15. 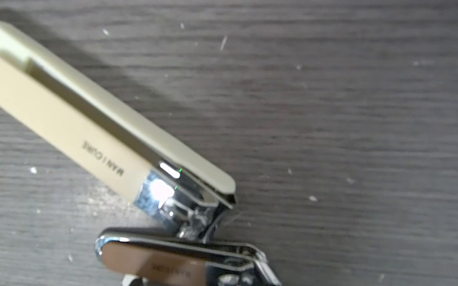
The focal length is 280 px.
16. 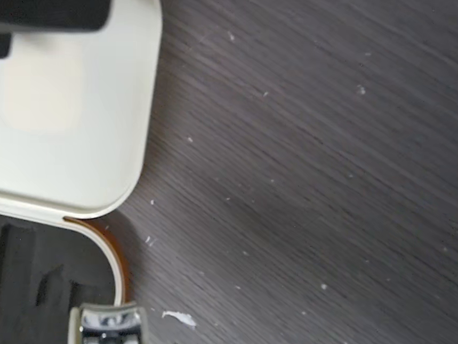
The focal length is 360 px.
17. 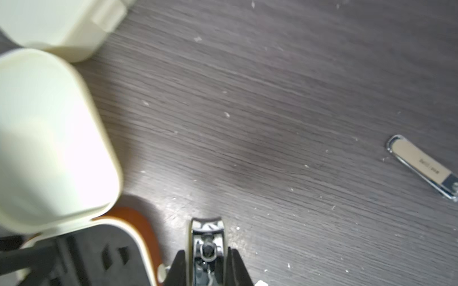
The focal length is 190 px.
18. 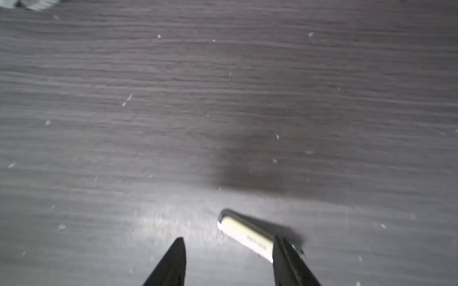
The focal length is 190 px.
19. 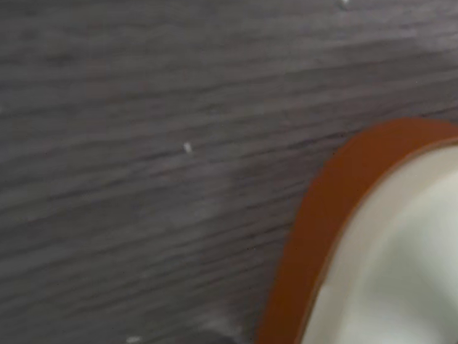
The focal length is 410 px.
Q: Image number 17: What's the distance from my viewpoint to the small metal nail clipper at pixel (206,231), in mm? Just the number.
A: 87
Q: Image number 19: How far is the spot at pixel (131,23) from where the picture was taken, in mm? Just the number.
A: 72
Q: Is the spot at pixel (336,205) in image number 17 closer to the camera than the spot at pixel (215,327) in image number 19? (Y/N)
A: N
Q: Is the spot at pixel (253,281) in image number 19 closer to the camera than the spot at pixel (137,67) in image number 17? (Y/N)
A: Y
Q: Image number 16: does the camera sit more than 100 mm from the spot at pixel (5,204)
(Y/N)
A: Y
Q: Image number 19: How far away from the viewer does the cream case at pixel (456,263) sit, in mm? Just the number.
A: 71
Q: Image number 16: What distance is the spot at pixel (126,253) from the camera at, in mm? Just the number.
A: 169
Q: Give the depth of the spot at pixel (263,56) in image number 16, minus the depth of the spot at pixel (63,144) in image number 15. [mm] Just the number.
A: 105
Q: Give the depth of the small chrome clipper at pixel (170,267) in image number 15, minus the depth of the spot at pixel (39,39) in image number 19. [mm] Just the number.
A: 21
